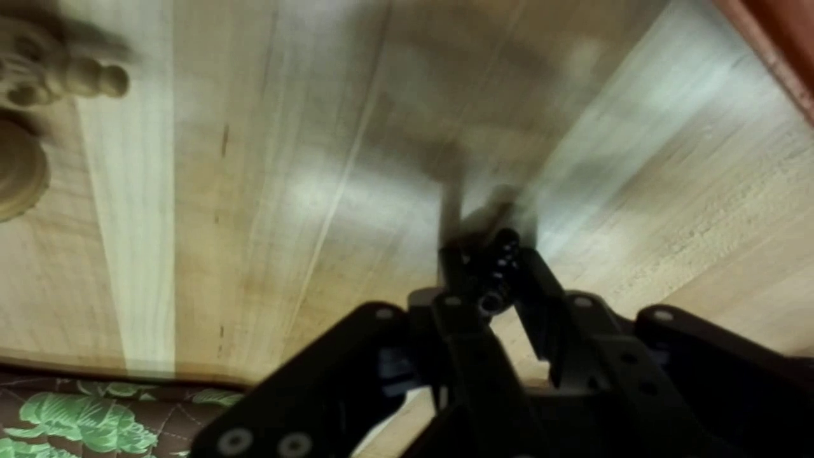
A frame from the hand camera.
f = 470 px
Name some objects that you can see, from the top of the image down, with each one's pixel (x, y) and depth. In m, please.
carved wooden figurine: [35, 69], 0.107 m
brown floral quilted fabric: [41, 416], 0.259 m

